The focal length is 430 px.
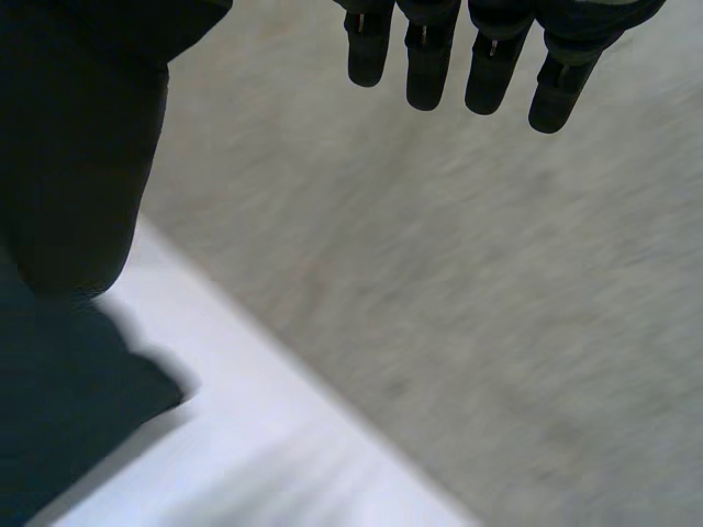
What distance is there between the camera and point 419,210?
1.908 ft

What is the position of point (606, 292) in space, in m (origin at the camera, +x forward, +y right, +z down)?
(0.500, 0.301, 0.038)

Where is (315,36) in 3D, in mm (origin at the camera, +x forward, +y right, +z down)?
(647, -48, -335)

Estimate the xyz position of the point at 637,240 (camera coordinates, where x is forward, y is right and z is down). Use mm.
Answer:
(490, 331, -22)

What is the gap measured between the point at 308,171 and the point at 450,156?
20.8cm

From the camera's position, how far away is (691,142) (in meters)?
0.47

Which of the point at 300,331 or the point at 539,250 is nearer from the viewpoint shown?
the point at 539,250

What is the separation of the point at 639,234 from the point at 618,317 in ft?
0.32

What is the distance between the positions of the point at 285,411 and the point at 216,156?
41.7 cm

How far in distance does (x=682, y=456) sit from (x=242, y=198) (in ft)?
2.15

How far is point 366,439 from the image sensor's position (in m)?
0.58

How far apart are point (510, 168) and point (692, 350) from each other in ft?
0.94

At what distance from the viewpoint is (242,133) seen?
690mm

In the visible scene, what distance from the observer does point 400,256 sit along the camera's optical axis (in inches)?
23.13

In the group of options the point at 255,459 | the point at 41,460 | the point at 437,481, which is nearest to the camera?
the point at 41,460

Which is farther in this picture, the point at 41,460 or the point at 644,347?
the point at 644,347

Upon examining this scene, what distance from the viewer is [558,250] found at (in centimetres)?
51.9

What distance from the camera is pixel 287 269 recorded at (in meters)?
0.65

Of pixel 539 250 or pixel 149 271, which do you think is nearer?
pixel 539 250

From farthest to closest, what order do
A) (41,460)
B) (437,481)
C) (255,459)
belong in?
(437,481) → (255,459) → (41,460)

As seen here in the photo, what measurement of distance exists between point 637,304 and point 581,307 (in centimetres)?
5.8

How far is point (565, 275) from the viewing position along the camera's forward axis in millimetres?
515

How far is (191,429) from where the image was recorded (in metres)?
0.46
